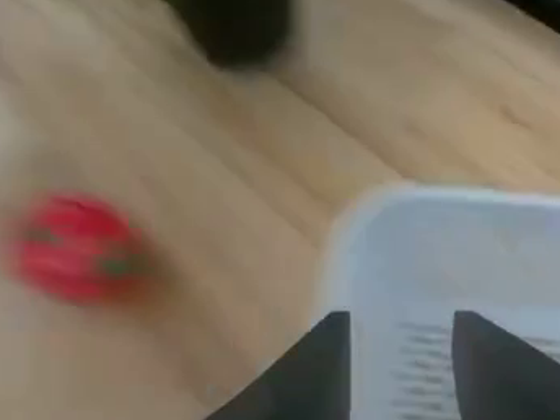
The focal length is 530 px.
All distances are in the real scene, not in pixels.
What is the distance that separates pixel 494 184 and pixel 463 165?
0.063 ft

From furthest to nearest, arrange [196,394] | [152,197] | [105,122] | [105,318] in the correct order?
[105,122]
[152,197]
[105,318]
[196,394]

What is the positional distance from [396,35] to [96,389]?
25.2 centimetres

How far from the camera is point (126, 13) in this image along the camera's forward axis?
37.0 cm

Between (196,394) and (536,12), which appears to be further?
(536,12)

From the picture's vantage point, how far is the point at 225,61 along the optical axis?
32.4cm

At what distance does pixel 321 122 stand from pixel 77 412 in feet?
0.616

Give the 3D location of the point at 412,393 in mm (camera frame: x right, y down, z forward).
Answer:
(56, 77, 212)

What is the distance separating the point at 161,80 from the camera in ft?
1.102

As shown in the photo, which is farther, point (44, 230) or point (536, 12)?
point (536, 12)

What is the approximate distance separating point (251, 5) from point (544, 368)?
0.247 m

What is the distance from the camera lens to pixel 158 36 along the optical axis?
0.354 metres

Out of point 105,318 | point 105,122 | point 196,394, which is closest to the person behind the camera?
point 196,394

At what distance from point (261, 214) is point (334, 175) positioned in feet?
0.143

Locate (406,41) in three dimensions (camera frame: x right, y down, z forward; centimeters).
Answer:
(7.6, -10.1, 31.5)

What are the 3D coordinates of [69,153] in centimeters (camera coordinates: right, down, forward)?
(-11.8, -3.1, 32.2)

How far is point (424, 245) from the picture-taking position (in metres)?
0.212

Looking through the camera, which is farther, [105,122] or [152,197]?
[105,122]

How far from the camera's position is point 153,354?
10.01 inches

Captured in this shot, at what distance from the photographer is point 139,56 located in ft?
1.145

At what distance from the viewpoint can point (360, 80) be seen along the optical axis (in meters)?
0.308

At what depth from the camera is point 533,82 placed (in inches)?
11.17
